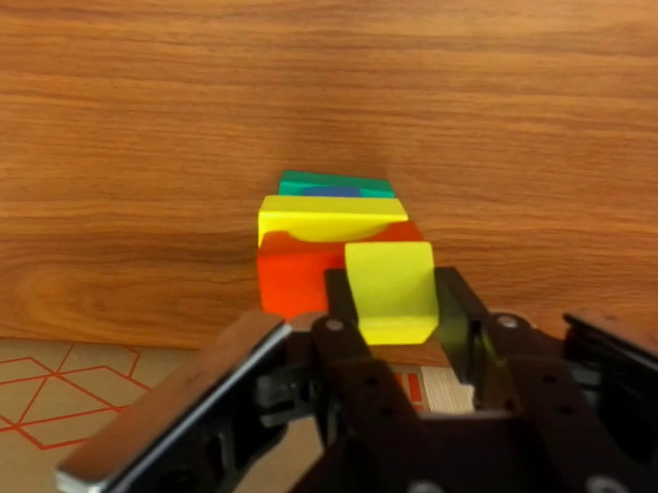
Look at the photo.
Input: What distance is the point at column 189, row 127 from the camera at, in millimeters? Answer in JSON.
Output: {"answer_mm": 293}
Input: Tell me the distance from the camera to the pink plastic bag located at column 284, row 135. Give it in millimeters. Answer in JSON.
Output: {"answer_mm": null}
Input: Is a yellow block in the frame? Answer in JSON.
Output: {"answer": true}
